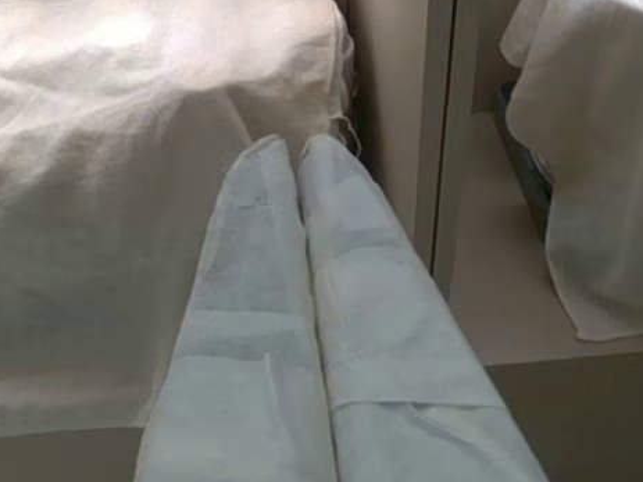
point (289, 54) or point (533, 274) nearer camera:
point (289, 54)
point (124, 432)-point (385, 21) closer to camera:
point (385, 21)
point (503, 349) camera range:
80.2 centimeters
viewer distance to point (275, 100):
71.8 centimeters
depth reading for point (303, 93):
72.8 centimeters
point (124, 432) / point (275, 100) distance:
32.3 centimeters
